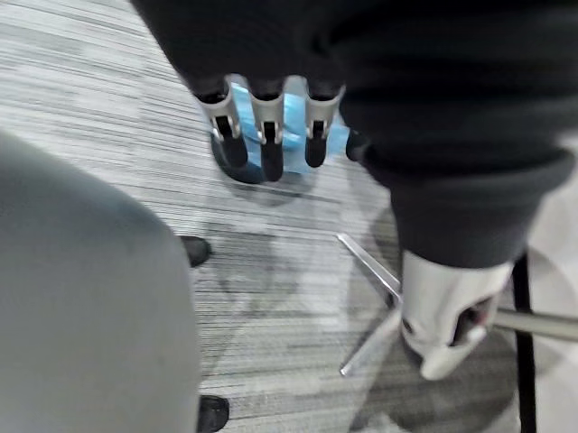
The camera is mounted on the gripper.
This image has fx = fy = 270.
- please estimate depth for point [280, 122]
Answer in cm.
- It's roughly 14.8 cm from the lens.
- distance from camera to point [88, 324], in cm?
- Depth: 11.1 cm.
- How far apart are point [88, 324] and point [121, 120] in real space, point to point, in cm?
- I'd say 54.0 cm.
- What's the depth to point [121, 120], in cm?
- Approximately 52.3 cm.
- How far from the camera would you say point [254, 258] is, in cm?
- Point [254, 258] sits about 58.0 cm away.
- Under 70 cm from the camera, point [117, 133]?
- Yes
